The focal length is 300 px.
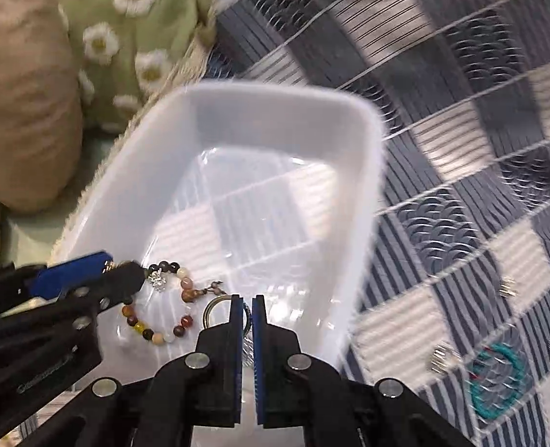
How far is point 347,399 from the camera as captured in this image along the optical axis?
64 mm

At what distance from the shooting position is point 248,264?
0.812ft

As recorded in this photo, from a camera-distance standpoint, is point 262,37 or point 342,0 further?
point 262,37

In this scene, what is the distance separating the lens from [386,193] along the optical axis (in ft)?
0.87

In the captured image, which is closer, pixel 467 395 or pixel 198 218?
pixel 467 395

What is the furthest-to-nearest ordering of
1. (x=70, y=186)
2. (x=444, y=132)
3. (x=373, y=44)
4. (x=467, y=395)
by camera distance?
(x=70, y=186)
(x=444, y=132)
(x=373, y=44)
(x=467, y=395)

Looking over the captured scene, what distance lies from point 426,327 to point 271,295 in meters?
0.13

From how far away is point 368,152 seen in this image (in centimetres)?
20.5

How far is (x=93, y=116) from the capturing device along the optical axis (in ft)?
1.00

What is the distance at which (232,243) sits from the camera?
259mm

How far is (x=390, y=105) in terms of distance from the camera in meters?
0.28

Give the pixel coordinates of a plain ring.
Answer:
(215,311)

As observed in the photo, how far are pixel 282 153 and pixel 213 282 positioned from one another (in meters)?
0.14

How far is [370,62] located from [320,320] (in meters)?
0.24

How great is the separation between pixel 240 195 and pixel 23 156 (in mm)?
213

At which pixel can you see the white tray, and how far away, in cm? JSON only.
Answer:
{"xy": [363, 175], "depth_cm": 19.7}

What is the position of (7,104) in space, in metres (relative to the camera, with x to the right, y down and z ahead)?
(-0.210, -0.098, 0.152)

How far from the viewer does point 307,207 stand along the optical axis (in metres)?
0.27

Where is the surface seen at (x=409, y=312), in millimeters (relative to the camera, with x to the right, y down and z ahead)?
(107, 69, 212)

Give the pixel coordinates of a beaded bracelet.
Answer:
(159,311)

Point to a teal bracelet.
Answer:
(496, 381)
